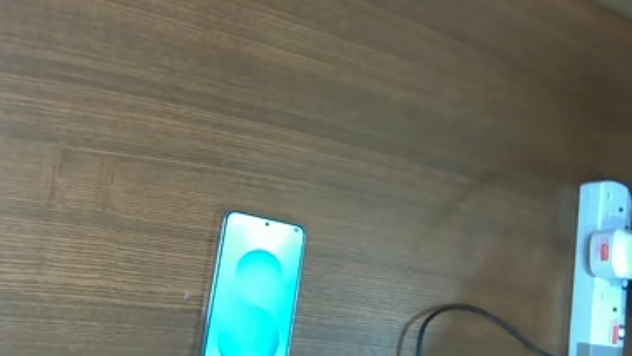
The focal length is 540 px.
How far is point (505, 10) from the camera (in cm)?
55.7
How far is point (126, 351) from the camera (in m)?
0.39
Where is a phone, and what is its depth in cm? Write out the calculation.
Location: (263, 243)
Endpoints: (210, 305), (294, 319)
Span in pixels = √((294 - 210)² + (319 - 305)²) = 85 px
Real span ≈ 6.9 cm
Distance = focal length × real span / span in pixels = 540 × 6.9 / 85 = 43.8 cm
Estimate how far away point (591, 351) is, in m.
0.55
